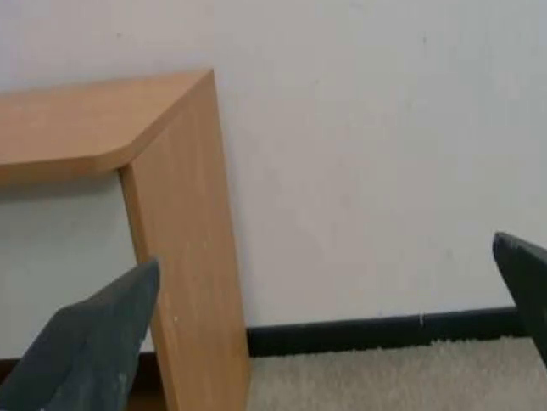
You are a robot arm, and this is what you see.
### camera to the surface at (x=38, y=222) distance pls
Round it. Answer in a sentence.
The surface at (x=38, y=222) appears at a camera distance of 16in.

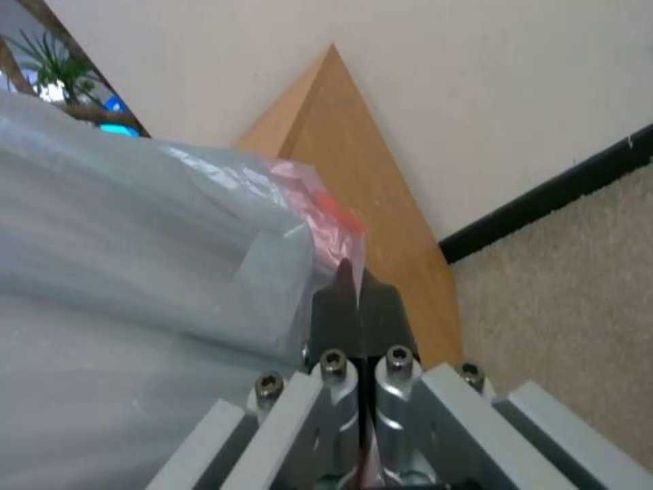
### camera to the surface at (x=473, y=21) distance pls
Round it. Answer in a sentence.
The surface at (x=473, y=21) appears at a camera distance of 22in.

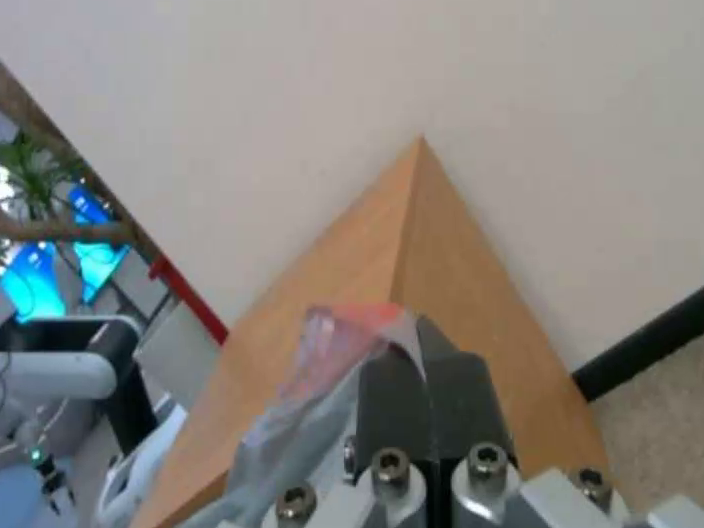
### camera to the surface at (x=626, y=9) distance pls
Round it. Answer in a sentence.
The surface at (x=626, y=9) appears at a camera distance of 23in.

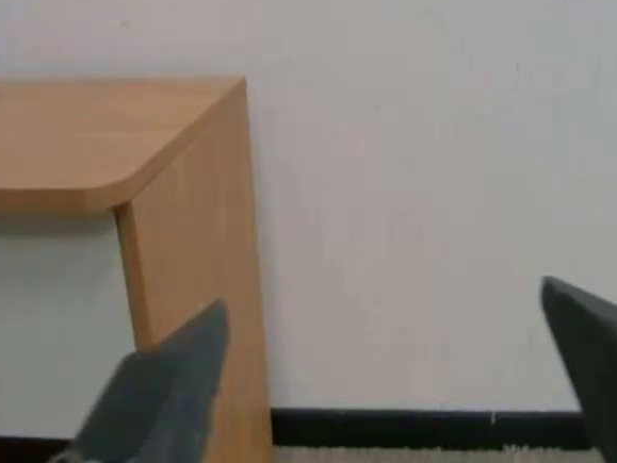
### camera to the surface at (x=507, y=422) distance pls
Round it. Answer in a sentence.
The surface at (x=507, y=422) appears at a camera distance of 33in.

